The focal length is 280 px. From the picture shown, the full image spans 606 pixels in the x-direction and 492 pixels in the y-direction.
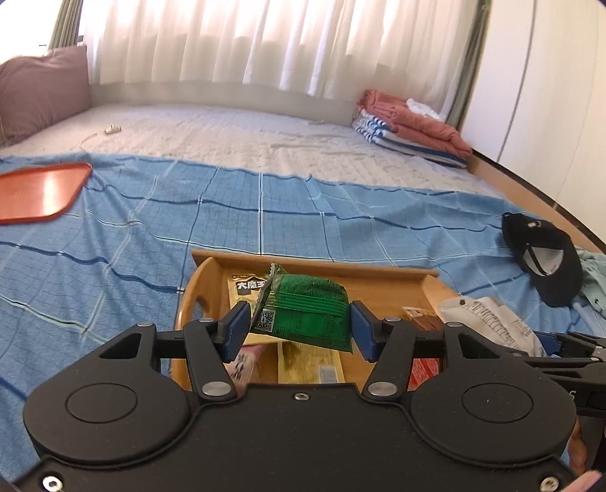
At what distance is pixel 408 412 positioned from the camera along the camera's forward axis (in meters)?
0.051

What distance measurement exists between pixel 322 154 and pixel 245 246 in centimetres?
59.8

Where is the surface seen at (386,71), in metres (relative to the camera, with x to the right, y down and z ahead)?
(0.476, -0.947, 1.353)

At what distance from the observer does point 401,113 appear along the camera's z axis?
1.093 m

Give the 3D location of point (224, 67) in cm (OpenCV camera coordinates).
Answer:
(-38.9, -85.7, 119.5)

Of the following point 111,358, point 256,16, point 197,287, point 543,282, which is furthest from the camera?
point 256,16

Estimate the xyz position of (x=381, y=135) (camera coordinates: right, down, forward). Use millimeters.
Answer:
(358, -464, 1179)

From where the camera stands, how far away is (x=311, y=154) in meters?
0.896

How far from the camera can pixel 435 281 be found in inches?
15.66

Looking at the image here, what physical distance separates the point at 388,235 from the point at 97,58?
1.635m

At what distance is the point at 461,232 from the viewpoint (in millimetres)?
616

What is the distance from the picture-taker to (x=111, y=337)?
224mm

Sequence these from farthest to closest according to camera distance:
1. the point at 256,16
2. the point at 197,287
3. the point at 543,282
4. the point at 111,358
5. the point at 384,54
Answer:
the point at 384,54
the point at 256,16
the point at 543,282
the point at 197,287
the point at 111,358

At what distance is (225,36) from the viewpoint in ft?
3.608

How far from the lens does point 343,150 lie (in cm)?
103.2

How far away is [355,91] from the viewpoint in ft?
4.584

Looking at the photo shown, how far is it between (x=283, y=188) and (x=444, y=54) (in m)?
1.494

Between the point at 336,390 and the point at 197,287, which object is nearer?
the point at 336,390

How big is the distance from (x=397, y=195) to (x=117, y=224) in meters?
0.650

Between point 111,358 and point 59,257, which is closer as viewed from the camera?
point 111,358

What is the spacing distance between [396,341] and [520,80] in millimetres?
1487

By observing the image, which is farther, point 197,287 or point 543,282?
point 543,282

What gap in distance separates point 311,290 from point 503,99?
148.5 centimetres
